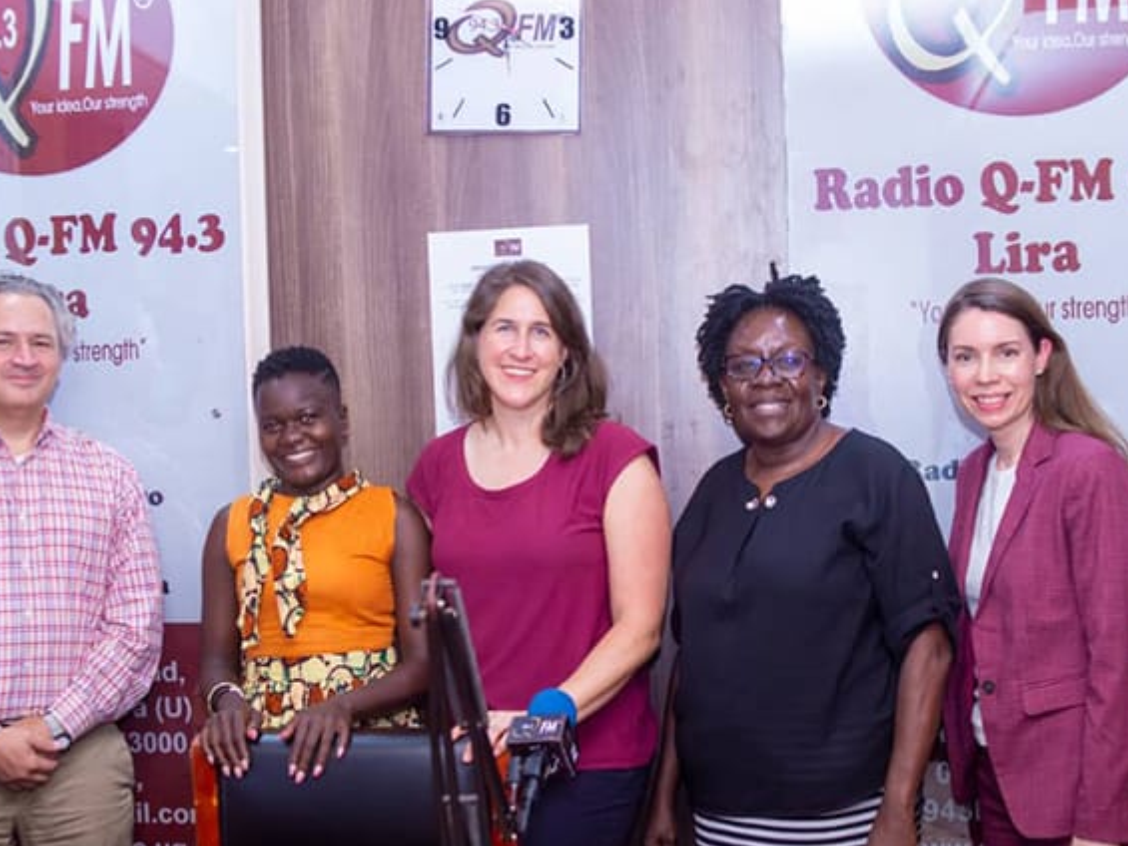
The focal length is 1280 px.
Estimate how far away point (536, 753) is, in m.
1.519
